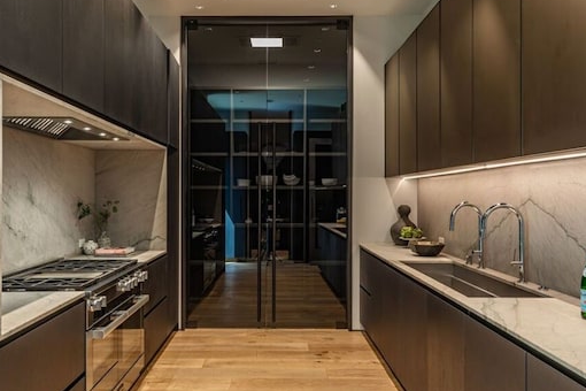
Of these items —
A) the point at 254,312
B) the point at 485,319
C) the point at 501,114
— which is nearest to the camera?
the point at 485,319

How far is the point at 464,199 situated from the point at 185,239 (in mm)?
2595

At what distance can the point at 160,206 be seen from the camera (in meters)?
4.17

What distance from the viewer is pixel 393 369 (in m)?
3.42

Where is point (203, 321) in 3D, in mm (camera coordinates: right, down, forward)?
(-885, 1246, 4793)

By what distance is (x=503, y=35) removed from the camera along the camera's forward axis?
2.32 metres

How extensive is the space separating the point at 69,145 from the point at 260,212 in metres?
1.98

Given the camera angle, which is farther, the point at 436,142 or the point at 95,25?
the point at 436,142

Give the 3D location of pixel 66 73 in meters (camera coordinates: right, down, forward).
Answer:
(-0.96, -0.52, 2.02)

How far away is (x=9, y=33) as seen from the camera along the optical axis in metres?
1.55

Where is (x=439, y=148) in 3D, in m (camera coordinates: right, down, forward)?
(0.97, -0.31, 3.28)

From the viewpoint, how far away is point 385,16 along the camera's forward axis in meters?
4.81

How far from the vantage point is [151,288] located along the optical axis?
3545 millimetres

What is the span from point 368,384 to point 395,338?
1.32 ft

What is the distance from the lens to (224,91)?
4817mm

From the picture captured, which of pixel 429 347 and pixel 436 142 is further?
pixel 436 142

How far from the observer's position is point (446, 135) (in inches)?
124

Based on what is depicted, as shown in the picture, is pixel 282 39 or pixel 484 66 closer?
pixel 484 66

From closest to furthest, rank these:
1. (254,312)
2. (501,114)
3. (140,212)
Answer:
(501,114)
(140,212)
(254,312)

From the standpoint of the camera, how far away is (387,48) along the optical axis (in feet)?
15.9

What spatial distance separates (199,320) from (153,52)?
8.51 ft

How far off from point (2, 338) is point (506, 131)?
220 centimetres

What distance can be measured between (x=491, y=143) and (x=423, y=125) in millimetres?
1188
